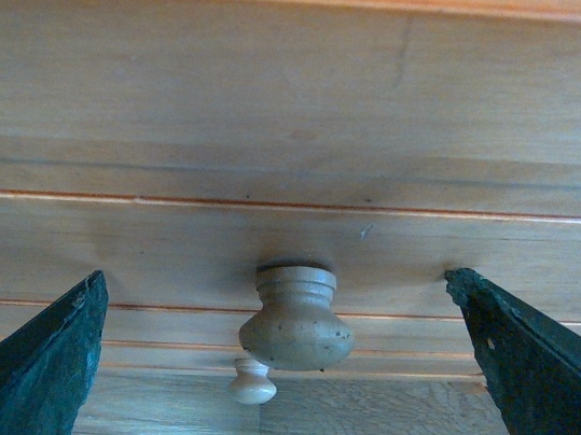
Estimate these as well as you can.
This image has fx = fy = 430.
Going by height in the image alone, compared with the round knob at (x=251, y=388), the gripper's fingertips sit higher.
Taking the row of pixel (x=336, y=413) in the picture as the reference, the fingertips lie above it.
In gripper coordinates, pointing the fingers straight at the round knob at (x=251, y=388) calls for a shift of 0.003 metres to the left and 0.127 metres down.
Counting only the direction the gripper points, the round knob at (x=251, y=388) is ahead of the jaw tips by 0.060 metres.
